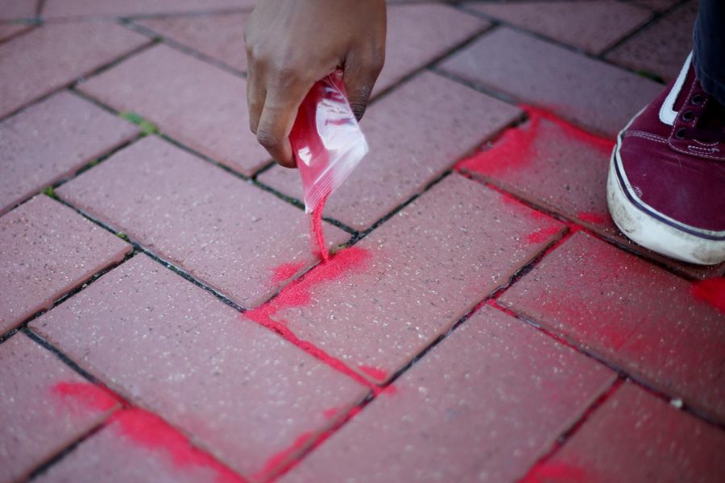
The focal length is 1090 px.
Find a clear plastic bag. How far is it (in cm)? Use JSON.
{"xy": [326, 140], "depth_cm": 66.6}
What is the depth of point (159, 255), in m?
0.753
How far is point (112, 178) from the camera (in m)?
0.823
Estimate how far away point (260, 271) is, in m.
0.738
